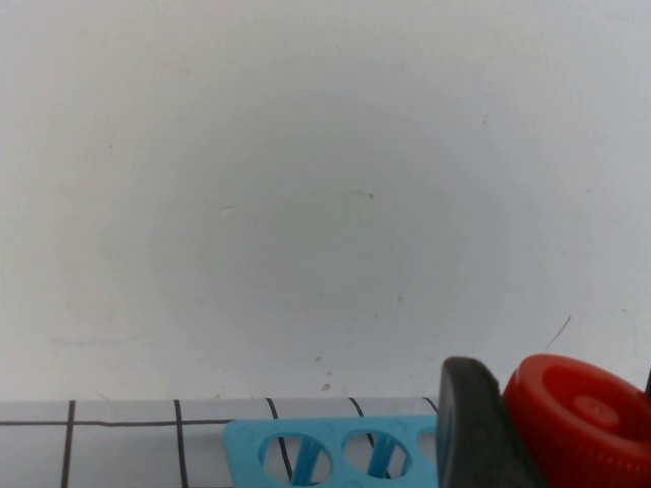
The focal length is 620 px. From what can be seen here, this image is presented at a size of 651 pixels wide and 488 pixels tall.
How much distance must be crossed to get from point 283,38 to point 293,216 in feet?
0.27

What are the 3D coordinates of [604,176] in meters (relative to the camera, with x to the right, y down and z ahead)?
(0.150, -0.037, 0.337)

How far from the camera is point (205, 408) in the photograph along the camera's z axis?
1.082ft

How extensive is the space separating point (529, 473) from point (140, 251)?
0.24 m

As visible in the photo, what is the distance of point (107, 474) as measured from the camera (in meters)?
0.29

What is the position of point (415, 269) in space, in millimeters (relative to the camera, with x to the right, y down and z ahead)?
(48, 13, 332)

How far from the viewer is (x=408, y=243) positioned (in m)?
0.32

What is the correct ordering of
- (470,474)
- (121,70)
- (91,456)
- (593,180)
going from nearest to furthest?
(470,474)
(121,70)
(91,456)
(593,180)

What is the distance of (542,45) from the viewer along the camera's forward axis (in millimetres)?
297

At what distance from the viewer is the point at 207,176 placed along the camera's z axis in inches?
11.16

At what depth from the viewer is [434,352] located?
0.36 meters

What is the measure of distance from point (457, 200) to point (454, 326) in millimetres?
77

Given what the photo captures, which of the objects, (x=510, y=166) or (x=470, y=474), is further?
(x=510, y=166)

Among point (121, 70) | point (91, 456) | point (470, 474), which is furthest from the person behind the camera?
point (91, 456)

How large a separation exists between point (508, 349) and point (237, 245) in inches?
7.01

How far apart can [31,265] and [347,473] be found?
16.6 cm

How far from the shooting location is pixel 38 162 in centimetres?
26.4

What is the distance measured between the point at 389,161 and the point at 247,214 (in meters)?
0.07

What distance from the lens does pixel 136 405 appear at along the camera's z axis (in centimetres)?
32.5

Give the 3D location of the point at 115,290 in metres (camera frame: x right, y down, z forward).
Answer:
(-0.099, 0.022, 0.296)

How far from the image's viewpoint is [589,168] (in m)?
0.33

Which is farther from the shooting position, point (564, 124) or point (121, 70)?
point (564, 124)

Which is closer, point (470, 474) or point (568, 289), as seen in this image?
point (470, 474)
